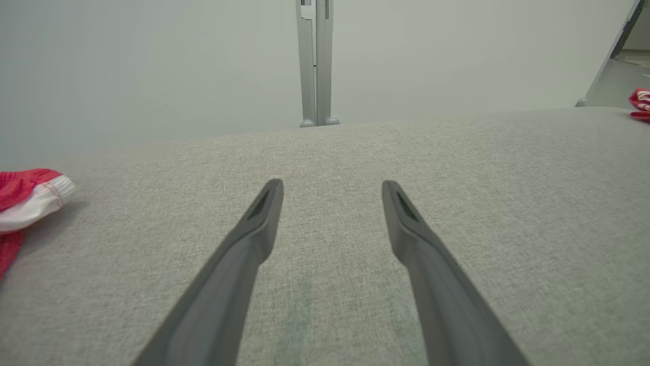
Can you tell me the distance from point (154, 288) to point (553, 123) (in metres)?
0.473

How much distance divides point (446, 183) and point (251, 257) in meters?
0.184

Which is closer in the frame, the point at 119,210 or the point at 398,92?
the point at 119,210

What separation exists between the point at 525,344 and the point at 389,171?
146 mm

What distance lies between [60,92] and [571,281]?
2.624 feet

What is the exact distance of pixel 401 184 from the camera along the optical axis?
0.208 meters

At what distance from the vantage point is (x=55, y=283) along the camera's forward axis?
138mm

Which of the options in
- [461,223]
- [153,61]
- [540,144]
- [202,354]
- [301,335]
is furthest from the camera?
[153,61]

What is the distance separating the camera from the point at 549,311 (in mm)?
123

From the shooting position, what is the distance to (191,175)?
225 millimetres

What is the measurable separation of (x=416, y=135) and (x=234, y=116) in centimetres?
46.1

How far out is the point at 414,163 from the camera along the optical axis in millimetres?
234

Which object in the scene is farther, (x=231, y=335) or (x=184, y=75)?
(x=184, y=75)

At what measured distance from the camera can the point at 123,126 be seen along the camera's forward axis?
21.58 inches

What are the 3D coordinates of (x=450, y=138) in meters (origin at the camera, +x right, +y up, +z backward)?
(0.144, 0.043, -0.285)

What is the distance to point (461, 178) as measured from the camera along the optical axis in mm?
214

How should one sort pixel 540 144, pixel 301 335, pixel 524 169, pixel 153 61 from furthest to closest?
pixel 153 61, pixel 540 144, pixel 524 169, pixel 301 335

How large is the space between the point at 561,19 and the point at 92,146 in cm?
126.1

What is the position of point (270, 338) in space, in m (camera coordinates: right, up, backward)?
(-0.026, -0.078, -0.116)

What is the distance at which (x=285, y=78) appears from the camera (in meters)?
0.580

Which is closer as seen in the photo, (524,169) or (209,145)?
(524,169)

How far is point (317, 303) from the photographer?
0.129m

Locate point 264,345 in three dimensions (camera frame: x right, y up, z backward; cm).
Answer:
(-2.8, -8.0, -11.4)
